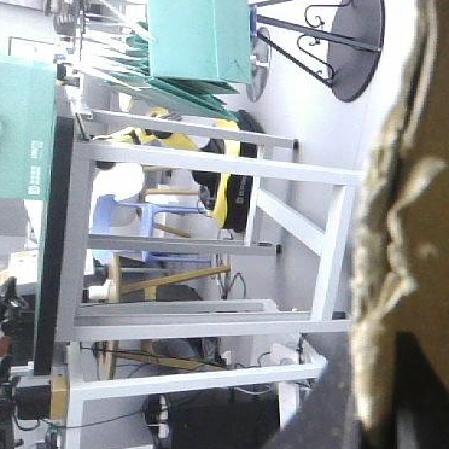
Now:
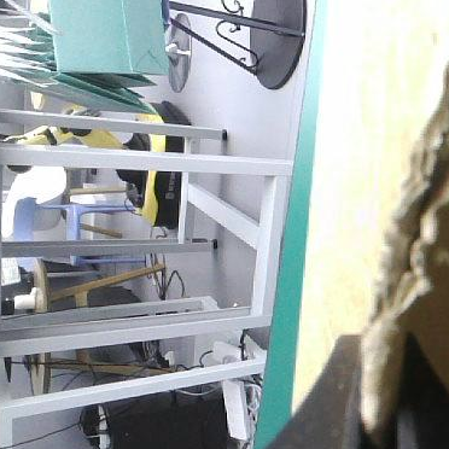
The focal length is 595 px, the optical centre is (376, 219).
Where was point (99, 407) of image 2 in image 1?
[162, 397]
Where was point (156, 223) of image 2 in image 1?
[224, 226]
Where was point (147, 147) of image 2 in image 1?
[222, 152]
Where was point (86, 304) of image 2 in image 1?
[154, 298]
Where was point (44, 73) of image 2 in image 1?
[138, 77]
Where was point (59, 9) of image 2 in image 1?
[157, 18]
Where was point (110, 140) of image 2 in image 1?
[188, 143]
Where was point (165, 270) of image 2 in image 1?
[229, 272]
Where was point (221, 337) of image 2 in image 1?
[279, 339]
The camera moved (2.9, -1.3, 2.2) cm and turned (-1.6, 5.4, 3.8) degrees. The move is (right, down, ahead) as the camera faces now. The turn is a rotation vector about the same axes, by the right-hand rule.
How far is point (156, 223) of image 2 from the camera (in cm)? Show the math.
Match in image 1: (224, 226)
Lens distortion: small
With the camera's turn undone = (224, 226) rotated by (1.6, -5.4, -3.8) degrees = (163, 222)
Parallax in x = 163 - 156 = 7 px, too small to triangulate
Depth ≈ 351.2 cm
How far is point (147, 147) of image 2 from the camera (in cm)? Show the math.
Match in image 1: (222, 152)
Lens distortion: small
With the camera's turn undone = (222, 152) rotated by (1.6, -5.4, -3.8) degrees = (155, 145)
Parallax in x = 155 - 147 = 8 px, too small to triangulate
Depth ≈ 340.8 cm
